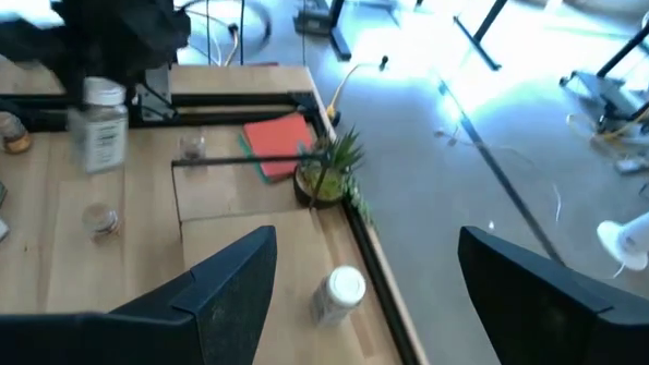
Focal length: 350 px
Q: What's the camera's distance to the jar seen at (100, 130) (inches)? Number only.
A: 15.7
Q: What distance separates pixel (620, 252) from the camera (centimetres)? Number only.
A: 191.0
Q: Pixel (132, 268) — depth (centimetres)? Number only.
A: 51.4
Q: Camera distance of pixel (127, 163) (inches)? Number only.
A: 24.1
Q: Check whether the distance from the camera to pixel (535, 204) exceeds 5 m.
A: no
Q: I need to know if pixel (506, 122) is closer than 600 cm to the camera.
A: yes
